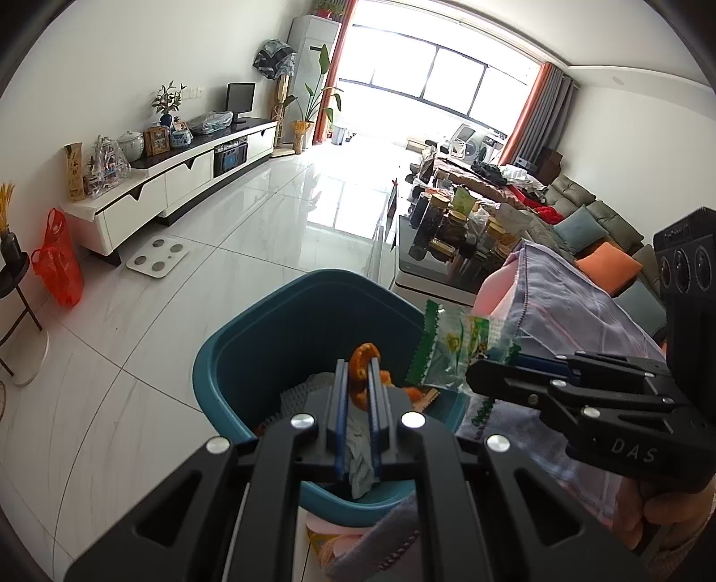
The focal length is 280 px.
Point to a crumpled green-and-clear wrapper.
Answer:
(453, 354)

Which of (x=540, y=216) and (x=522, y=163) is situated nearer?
(x=540, y=216)

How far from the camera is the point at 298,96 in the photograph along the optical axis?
2384 millimetres

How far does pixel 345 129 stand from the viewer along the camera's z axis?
3.273 metres

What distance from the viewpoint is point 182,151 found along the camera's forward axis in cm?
117.9

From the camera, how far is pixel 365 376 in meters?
0.113

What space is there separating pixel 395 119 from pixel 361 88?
0.814m

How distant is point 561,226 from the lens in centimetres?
181.3

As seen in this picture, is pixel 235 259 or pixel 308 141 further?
pixel 308 141

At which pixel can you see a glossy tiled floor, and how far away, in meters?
[251,250], 1.351 meters

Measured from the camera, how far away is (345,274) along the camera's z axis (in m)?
0.285

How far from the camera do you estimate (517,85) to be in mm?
3040

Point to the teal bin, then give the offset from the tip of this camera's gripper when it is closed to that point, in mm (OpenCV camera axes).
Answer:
(251, 340), offset (-95, 3, 97)

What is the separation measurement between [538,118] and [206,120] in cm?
370.4

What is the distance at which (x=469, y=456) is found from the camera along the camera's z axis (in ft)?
0.227

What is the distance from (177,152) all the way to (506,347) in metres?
1.729

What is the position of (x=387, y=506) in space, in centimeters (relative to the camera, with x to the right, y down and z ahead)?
(1.7, 12.7, 13.2)

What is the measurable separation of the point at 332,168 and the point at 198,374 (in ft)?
9.182

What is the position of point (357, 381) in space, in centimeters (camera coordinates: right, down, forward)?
(-0.1, 3.6, 11.3)

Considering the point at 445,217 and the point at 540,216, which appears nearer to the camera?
the point at 445,217
